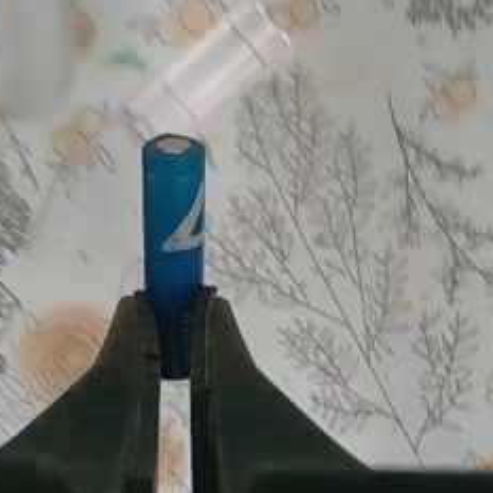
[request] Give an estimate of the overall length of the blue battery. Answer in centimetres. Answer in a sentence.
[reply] The actual length of the blue battery is close to 4.0 cm.
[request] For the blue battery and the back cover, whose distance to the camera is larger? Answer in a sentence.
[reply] Comparing the blue battery with the back cover, the object at greater depth is the back cover.
